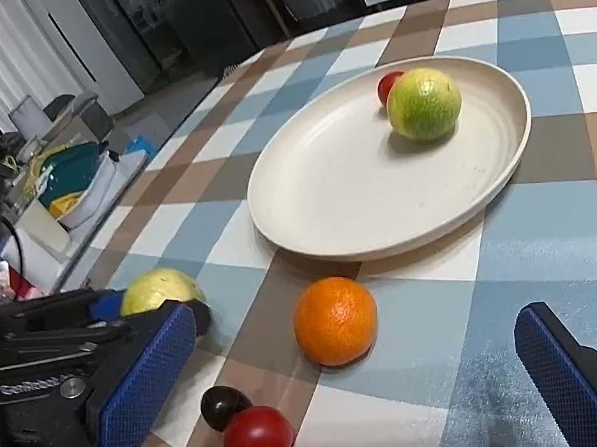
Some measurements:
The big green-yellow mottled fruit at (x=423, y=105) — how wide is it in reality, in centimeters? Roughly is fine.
4cm

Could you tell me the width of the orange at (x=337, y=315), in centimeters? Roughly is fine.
4cm

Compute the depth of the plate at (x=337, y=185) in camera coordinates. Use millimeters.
272mm

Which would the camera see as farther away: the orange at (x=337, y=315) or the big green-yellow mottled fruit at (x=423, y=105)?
the big green-yellow mottled fruit

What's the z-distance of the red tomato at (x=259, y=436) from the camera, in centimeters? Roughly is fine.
14cm

